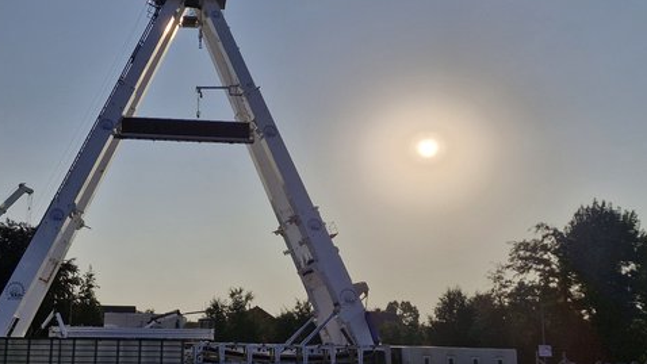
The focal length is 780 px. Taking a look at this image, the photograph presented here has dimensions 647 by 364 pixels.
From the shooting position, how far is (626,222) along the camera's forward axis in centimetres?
7944

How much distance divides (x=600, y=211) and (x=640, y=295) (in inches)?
365

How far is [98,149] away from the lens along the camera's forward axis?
42925mm

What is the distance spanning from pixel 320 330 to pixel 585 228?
41.8 m

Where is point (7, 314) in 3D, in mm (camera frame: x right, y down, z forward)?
(-16152, 6794, 38061)

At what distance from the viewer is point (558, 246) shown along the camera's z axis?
81.4 metres

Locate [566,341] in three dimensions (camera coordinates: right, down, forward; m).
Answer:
(22.90, 15.26, 77.61)

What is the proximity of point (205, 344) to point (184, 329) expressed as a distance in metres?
6.32

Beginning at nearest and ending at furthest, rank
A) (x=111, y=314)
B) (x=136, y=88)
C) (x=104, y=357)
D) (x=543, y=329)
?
(x=104, y=357) → (x=136, y=88) → (x=111, y=314) → (x=543, y=329)

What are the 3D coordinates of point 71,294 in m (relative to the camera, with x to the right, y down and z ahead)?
(-22.61, 10.07, 67.38)

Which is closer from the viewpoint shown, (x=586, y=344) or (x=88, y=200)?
(x=88, y=200)

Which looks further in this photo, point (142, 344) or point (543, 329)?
point (543, 329)

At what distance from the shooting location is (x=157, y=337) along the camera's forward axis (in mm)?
43288

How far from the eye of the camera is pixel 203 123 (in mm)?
45406

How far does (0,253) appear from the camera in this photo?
61542 mm

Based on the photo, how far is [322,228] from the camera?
146 feet

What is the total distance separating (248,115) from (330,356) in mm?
15229

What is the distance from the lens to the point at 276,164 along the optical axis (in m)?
45.3

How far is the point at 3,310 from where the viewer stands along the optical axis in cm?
3807

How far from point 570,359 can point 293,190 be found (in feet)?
145

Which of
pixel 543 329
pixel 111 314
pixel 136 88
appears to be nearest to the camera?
pixel 136 88

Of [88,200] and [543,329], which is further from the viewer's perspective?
[543,329]

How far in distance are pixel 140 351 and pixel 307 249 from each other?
1201 cm
